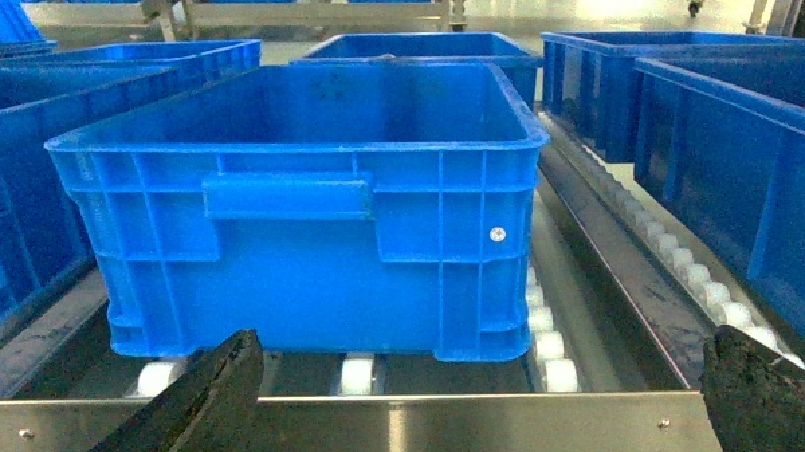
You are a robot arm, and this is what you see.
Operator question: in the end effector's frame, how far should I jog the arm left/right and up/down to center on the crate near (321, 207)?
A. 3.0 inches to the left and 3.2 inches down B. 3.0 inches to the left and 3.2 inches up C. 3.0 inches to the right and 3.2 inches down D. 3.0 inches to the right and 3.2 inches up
A
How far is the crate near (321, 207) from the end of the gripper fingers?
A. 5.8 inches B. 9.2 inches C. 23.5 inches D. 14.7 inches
B
